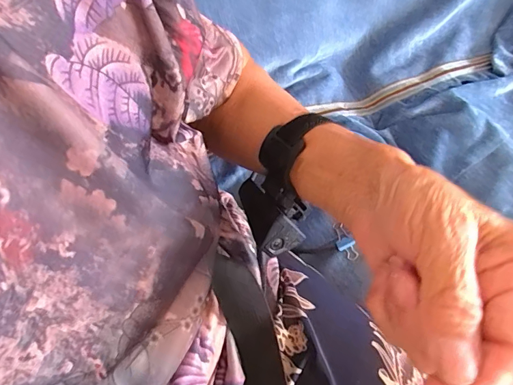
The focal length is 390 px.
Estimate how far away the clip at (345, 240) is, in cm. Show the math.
Edges: (338, 224), (351, 260)
Physical size ≈ 4.2 cm
Size in the image = sqrt((351 - 338)^2 + (260 - 224)^2) = 38 px
Distance from the camera = focal length * physical size / size in the image = 390 * 4.2 / 38 = 43.1 cm
